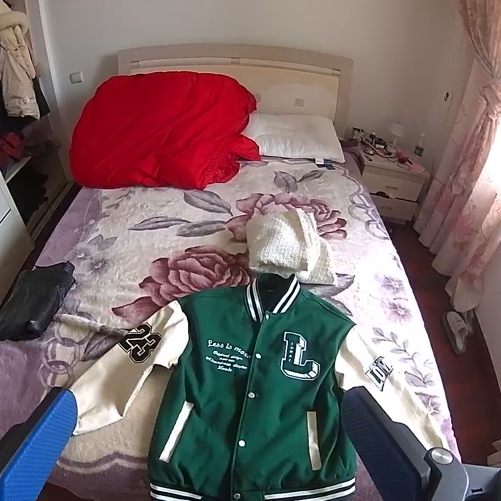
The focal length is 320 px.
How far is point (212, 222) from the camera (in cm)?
117.9
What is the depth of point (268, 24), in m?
1.255
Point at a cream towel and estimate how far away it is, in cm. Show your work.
Location: (285, 243)
Edge pixels: (249, 253), (329, 245)
Apparent size = √((329 − 249)² + (253 − 245)²) = 80 px
Actual size ≈ 25.6 cm
Depth = focal length × actual size ÷ apparent size = 320 × 25.6 ÷ 80 = 102.4 cm
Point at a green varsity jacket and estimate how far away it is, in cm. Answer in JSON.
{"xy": [247, 431], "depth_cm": 65.8}
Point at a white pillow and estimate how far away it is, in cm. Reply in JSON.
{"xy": [311, 137], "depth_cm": 148.2}
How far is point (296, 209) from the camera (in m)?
1.016
